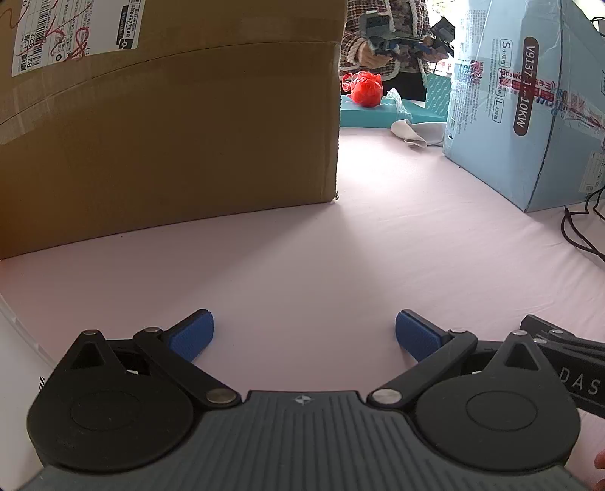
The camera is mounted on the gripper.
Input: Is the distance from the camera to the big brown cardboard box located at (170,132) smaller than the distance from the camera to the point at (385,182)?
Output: yes
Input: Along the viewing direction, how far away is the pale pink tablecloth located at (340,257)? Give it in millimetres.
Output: 201 millimetres
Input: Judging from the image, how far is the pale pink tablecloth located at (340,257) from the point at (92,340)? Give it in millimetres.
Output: 163 millimetres
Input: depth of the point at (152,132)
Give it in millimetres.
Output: 177 millimetres
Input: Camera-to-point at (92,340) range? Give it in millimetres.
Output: 74 millimetres
